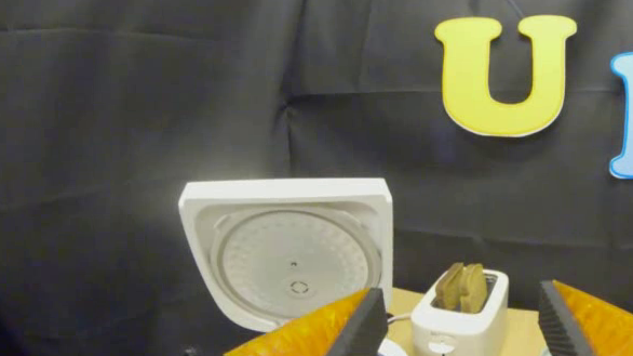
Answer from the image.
What's the camera depth reading for pixel (x=320, y=39)? No need to be exact.
=> About 1106 mm
Pixel (x=317, y=299) closer than 800 mm to the lens?
=> Yes
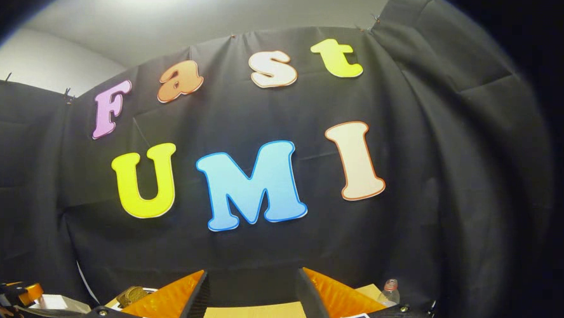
What's the camera depth reading for pixel (x=201, y=198)? No need to be exact.
=> About 640 mm
Pixel (x=319, y=142) closer than 300 mm to the lens?
=> No
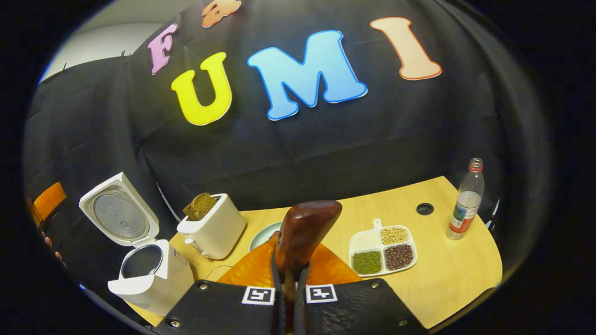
What's the camera depth reading for pixel (x=371, y=250)? No need to be exact.
=> About 351 mm
Pixel (x=251, y=156) closer than 1200 mm to the lens?
=> Yes
